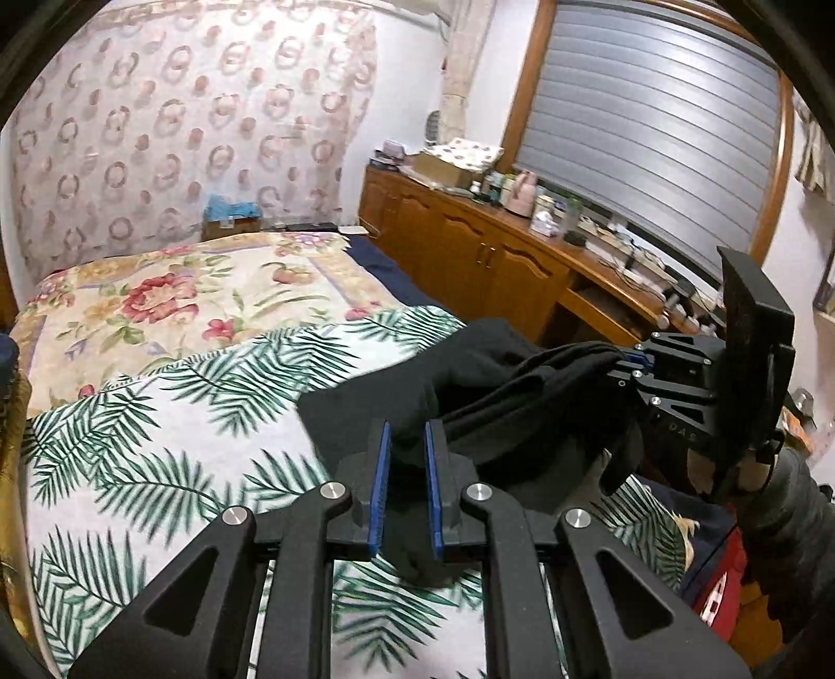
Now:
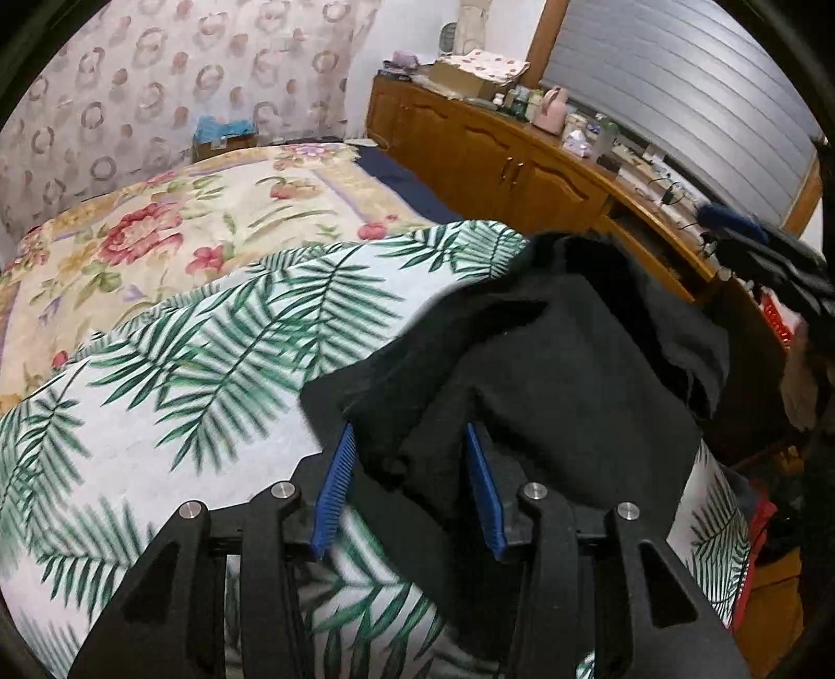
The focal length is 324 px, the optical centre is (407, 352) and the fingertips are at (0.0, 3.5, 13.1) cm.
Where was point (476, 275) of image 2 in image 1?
[410, 344]
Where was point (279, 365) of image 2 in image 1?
[284, 388]
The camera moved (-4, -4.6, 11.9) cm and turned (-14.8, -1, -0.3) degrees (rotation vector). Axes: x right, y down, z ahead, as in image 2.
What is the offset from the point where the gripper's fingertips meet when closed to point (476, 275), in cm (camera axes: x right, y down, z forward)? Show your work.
Match in image 1: (410, 344)
Lens distortion: small
Corrected for the turn = (410, 344) rotated by (14.8, 1, 0.3) degrees = (416, 258)
Shift in x = 416 − 476 = -60 px
Pixels from centre = 416 − 407 = 9 px
Depth = (focal length × move right − pixels from centre × move ahead) ÷ shift = (324 × (-4) − 9 × 11.9) ÷ (-60) = (-1296 − 107.1) ÷ (-60) = -1403.1 ÷ (-60) = 23.4 cm
Right of the camera ≈ 5.2 cm
Down from the camera ≈ -5.8 cm
From the fingertips = (right, down, depth) − fingertips = (5.2, -5.8, 23.4) − (0.0, 3.5, 13.1) = (5.2, -9.3, 10.3) cm
If I closed now, would that point be between the fingertips? no
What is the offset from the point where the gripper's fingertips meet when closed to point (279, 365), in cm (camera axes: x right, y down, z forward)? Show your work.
Match in image 1: (284, 388)
Lens distortion: small
Corrected for the turn = (284, 388) rotated by (14.8, 1, 0.3) degrees = (290, 303)
Shift in y = 303 − 365 = -62 px
Pixels from centre = 303 − 352 = -49 px
Depth = (focal length × move down − pixels from centre × move ahead) ÷ shift = (324 × (-4.6) − (-49) × 11.9) ÷ (-62) = (-1490.4 − (-583.1)) ÷ (-62) = -907.3 ÷ (-62) = 14.6 cm
Right of the camera ≈ -6.1 cm
Down from the camera ≈ 0.6 cm
From the fingertips = (right, down, depth) − fingertips = (-6.1, 0.6, 14.6) − (0.0, 3.5, 13.1) = (-6.1, -2.9, 1.5) cm
If I closed now, would that point be between the fingertips? no
